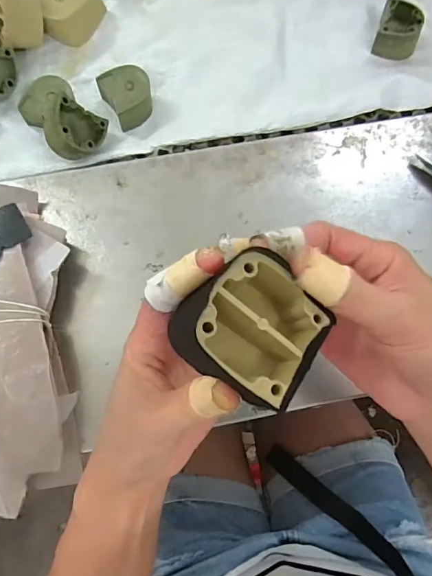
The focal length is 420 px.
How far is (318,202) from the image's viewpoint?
36.7 centimetres

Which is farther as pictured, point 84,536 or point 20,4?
point 20,4

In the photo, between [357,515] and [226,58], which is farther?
[226,58]

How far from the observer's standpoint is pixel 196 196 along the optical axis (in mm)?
362

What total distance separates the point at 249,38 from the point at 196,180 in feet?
0.56

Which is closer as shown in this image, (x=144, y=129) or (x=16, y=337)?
(x=16, y=337)

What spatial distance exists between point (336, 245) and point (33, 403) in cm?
21.8

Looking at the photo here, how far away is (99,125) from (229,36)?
15.9 centimetres

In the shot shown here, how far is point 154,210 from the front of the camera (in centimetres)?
36.2

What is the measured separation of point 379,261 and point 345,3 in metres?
0.37

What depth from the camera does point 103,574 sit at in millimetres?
226

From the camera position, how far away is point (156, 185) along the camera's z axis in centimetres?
37.0

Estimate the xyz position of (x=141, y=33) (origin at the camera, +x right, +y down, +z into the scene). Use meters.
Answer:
(-0.071, -0.243, 0.434)

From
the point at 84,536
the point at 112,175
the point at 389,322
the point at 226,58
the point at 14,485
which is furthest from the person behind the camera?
the point at 226,58

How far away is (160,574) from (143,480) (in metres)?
0.22

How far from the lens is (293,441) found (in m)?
0.48

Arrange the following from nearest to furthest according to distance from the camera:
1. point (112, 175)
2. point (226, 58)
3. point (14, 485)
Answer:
point (14, 485), point (112, 175), point (226, 58)

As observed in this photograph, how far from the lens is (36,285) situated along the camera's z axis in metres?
0.31

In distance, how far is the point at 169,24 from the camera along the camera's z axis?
438mm

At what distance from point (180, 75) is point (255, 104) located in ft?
0.25

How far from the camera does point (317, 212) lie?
0.36 m

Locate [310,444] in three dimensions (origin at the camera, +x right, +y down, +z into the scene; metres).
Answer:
(0.111, 0.185, 0.471)

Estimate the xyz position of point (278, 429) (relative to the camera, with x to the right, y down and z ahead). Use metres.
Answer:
(0.078, 0.175, 0.496)
